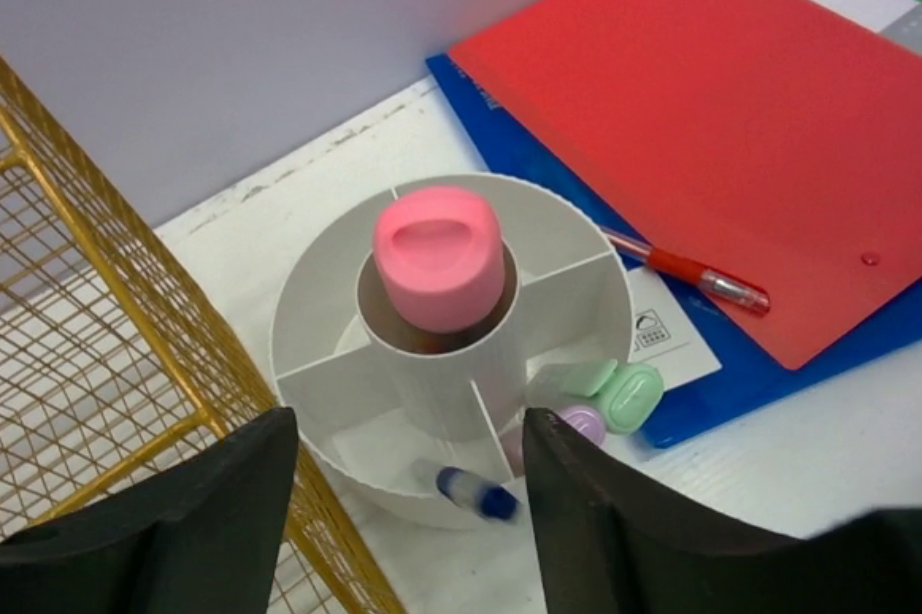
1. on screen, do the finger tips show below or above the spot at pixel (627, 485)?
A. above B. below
A. above
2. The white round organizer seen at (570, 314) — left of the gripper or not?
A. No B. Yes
A. No
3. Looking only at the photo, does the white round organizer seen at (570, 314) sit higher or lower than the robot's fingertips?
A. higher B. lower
A. higher
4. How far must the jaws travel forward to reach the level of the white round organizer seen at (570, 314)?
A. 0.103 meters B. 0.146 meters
A. 0.103 meters
